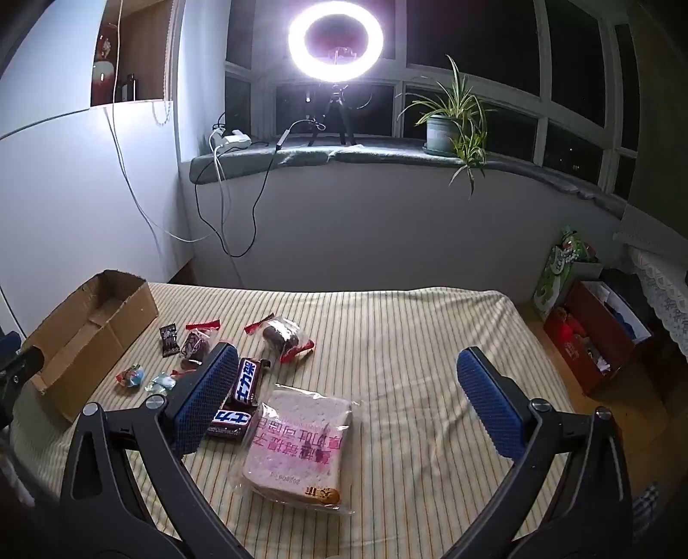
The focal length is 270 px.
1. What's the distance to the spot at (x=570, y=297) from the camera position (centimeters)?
60.8 cm
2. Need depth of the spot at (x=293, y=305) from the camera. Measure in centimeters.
39.0 cm
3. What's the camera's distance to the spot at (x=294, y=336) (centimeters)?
29.9 cm
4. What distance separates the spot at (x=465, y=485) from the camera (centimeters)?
16.1 cm
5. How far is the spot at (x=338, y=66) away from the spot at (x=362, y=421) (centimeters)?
79.7 cm
